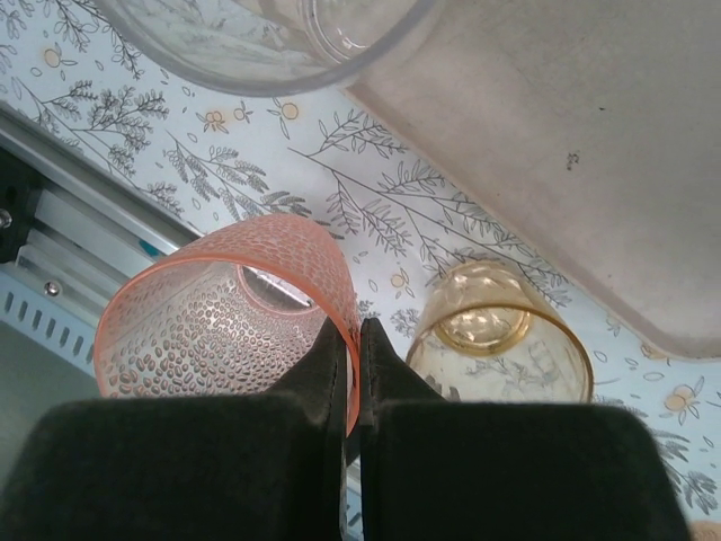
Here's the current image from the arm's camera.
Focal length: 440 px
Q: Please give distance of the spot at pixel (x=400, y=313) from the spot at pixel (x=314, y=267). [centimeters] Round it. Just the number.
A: 13
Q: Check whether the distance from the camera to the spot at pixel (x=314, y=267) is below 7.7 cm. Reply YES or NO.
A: NO
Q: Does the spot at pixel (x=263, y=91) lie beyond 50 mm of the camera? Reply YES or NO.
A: YES
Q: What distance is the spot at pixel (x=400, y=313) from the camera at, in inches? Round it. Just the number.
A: 10
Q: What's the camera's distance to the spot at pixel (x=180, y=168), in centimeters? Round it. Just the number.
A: 25
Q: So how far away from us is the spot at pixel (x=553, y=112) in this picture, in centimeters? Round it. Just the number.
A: 20
